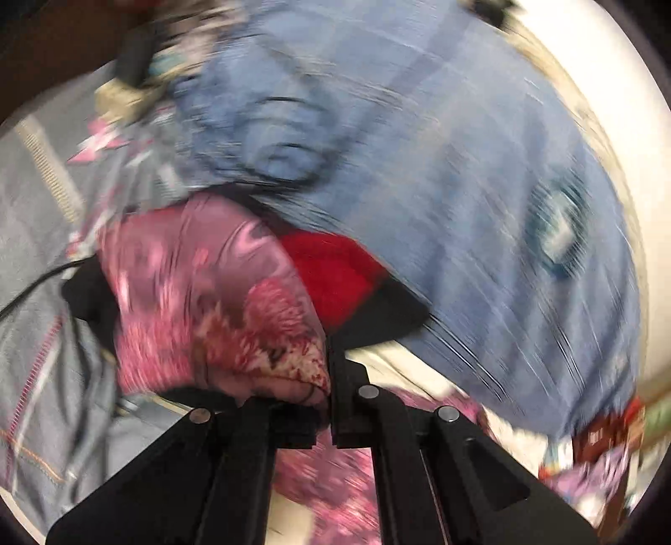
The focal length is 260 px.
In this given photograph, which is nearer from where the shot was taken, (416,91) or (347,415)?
(347,415)

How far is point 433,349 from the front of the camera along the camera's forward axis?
32.7 cm

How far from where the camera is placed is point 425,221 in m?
0.247

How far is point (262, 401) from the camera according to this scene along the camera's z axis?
2.88 inches

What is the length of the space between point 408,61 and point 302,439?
303mm

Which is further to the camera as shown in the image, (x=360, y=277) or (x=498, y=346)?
(x=498, y=346)

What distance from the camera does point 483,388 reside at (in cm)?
35.9

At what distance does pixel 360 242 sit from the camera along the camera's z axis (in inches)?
10.28

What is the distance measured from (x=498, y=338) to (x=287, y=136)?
374 millimetres

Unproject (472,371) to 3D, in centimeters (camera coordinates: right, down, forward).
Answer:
(23.5, 15.6, 34.2)

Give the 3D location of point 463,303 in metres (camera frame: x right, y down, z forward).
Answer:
(0.170, 0.036, 0.283)

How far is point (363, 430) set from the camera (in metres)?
0.067

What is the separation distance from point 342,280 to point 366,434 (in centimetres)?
17.9

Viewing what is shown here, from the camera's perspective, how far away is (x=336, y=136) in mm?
220

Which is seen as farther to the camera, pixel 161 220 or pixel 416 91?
pixel 416 91

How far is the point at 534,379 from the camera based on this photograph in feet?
1.092

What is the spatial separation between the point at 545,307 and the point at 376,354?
268mm

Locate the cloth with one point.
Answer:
(209, 302)
